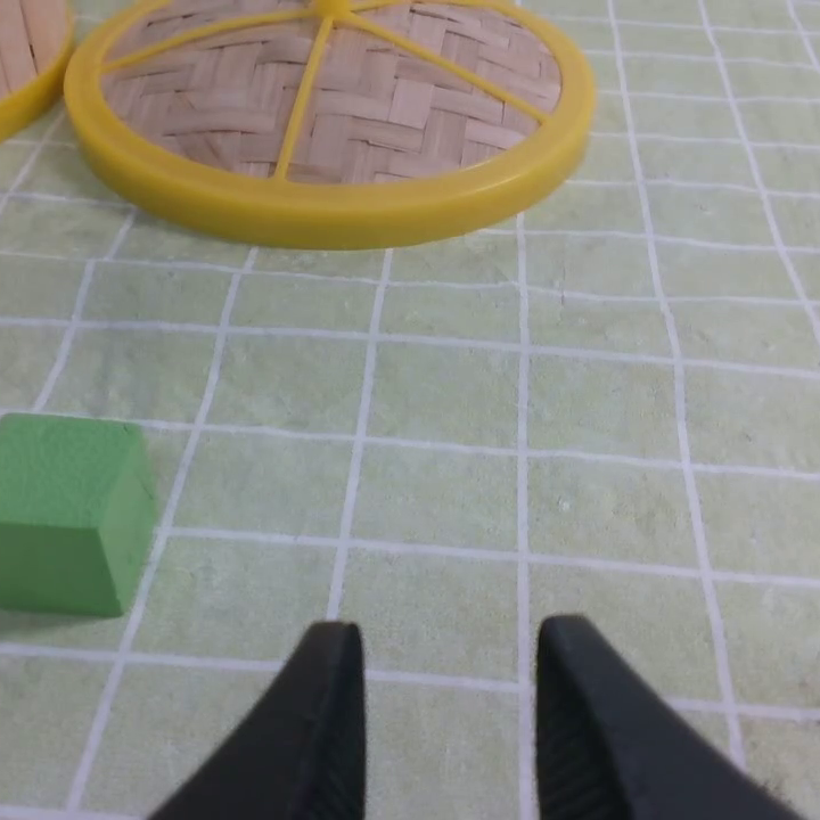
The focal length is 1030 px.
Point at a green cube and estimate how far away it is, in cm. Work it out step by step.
Pixel: (57, 502)
Endpoints: (46, 611), (62, 417)
Span in pixels = √((62 − 46)² + (611 − 417)²) = 195 px
Actual span ≈ 4.9 cm
Distance from the camera = focal length × actual span ÷ span in pixels = 1030 × 4.9 ÷ 195 = 25.9 cm
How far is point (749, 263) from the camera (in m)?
0.385
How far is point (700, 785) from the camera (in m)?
0.080
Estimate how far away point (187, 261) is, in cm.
37.2
